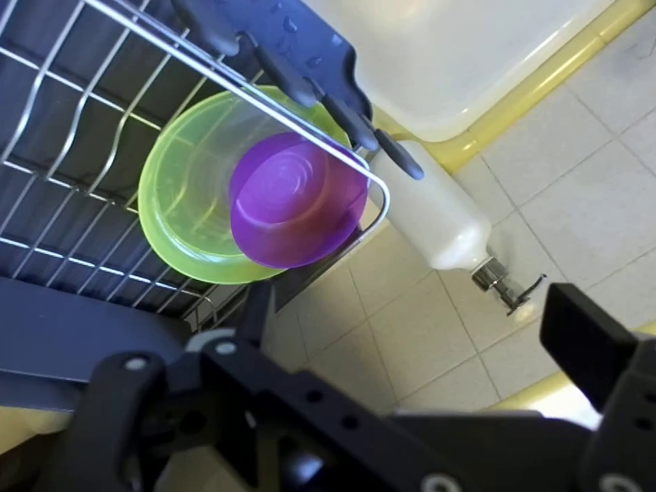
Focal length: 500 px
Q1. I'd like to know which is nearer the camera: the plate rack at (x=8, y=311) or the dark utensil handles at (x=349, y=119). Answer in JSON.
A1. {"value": "dark utensil handles"}

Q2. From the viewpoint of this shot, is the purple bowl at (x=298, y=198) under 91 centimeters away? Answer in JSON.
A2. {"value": true}

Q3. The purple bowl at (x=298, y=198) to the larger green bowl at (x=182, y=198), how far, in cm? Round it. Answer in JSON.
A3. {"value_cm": 10}

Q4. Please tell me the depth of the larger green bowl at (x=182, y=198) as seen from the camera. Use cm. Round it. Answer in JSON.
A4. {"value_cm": 41}

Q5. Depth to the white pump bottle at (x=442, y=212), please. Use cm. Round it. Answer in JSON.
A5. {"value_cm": 48}

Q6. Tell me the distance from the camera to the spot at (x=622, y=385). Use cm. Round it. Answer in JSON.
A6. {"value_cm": 10}

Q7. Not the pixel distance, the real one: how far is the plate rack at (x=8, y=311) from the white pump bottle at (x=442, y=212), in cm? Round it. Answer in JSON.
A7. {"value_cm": 40}

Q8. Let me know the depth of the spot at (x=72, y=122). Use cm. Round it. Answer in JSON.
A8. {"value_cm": 37}

